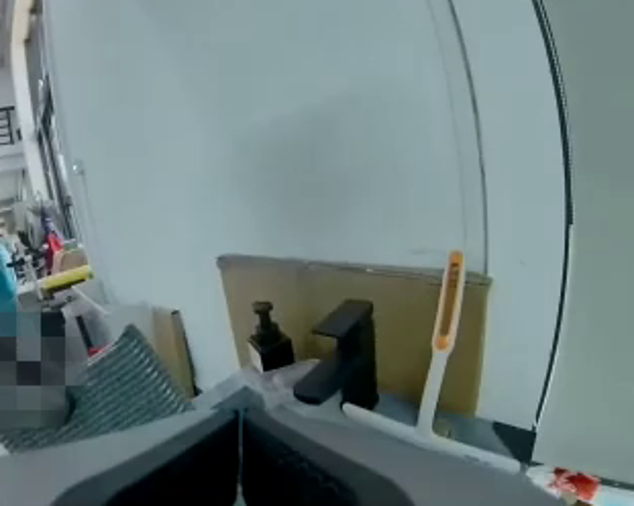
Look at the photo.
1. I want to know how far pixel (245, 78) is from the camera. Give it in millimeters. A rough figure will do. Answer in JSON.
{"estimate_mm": 574}
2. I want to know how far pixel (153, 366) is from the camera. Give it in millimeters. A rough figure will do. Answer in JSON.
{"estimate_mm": 177}
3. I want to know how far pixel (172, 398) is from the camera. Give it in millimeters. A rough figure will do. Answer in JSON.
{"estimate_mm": 177}
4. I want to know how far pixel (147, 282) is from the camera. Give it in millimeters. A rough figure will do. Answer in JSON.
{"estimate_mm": 1137}
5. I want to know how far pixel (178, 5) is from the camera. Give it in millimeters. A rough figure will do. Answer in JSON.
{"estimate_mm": 630}
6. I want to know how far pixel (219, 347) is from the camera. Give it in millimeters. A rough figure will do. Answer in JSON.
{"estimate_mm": 895}
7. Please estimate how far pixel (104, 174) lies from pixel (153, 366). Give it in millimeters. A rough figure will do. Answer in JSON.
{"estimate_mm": 1402}
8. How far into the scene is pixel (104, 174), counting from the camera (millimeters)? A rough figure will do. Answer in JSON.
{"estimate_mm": 1186}
